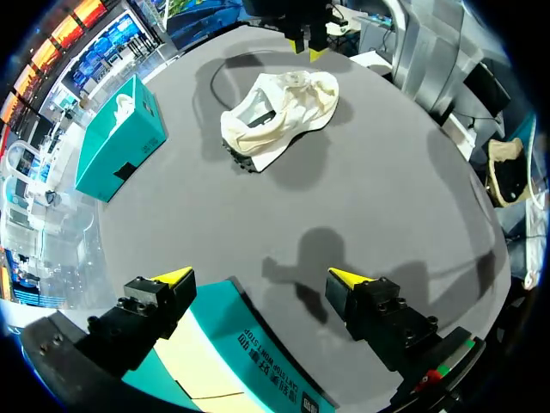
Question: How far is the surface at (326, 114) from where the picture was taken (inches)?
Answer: Looks like 12.6 inches.

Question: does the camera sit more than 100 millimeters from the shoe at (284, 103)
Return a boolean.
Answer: True

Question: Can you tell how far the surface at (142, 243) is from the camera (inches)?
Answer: 13.5 inches from the camera.

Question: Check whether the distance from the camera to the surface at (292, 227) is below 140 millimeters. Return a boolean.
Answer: False

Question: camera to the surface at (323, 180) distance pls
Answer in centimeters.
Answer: The surface at (323, 180) sits about 30.7 centimeters away.

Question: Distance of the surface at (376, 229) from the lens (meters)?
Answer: It's 0.266 meters away.

